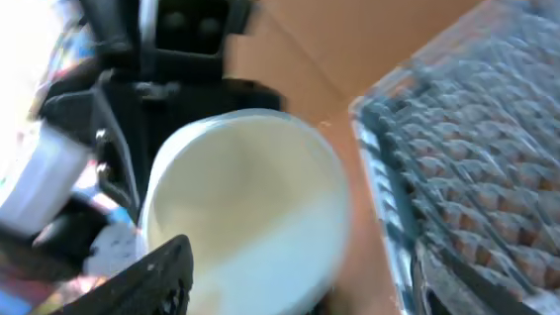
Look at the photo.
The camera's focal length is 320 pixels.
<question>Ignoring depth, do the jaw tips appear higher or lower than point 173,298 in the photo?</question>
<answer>Higher</answer>
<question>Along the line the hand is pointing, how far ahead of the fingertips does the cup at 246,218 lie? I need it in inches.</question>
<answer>1.1 in</answer>
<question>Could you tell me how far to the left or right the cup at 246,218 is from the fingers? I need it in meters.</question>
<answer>Left 0.019 m</answer>
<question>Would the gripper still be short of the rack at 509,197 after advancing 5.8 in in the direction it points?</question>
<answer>Yes</answer>
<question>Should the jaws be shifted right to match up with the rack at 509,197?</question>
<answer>Yes</answer>
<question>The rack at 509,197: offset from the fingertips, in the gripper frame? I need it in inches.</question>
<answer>Right 11.0 in, down 6.6 in and forward 11.4 in</answer>
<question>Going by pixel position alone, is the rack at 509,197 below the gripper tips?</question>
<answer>No</answer>
